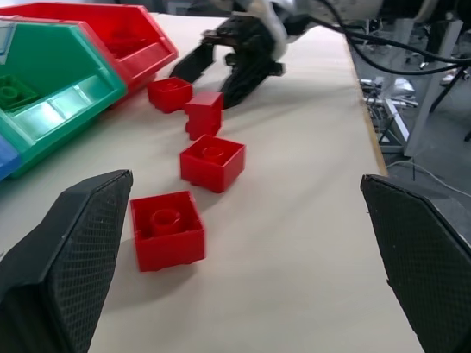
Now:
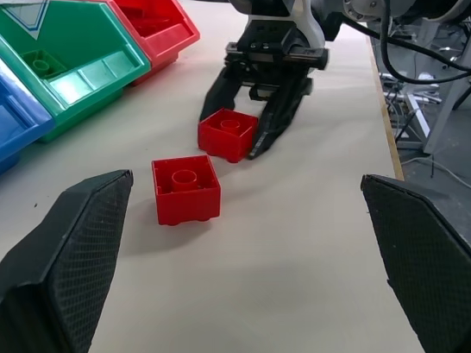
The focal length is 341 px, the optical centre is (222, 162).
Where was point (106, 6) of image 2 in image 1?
[77, 28]
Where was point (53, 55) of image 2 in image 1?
[23, 81]
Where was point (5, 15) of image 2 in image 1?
out of view
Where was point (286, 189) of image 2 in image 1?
[276, 220]
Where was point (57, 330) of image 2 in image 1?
on the gripper
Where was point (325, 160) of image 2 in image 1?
[314, 184]
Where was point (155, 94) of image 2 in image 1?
[133, 118]
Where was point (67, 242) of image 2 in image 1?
on the gripper
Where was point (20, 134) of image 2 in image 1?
out of view
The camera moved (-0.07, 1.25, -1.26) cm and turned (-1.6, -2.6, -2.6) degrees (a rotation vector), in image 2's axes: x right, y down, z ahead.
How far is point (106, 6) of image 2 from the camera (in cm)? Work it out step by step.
Same point in image 1: (77, 28)
Lens distortion: small
Corrected for the turn = (77, 28) rotated by (1.6, 2.6, 2.6) degrees = (100, 13)
Parallax in y = 13 - 6 = 7 px, too small to triangulate
Estimated depth: about 28.3 cm
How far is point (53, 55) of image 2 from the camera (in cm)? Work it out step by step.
Same point in image 1: (23, 81)
Lens distortion: small
Corrected for the turn = (23, 81) rotated by (1.6, 2.6, 2.6) degrees = (46, 65)
Parallax in y = 65 - 55 = 10 px
Pixels from centre = 65 - 162 = -97 px
Depth = (focal length * move down - pixels from centre * move ahead) / parallax = (341 * 1.25 - (-97) * (-1.26)) / 10 = (426.25 - 122.22) / 10 = 304.03 / 10 = 30.4 cm
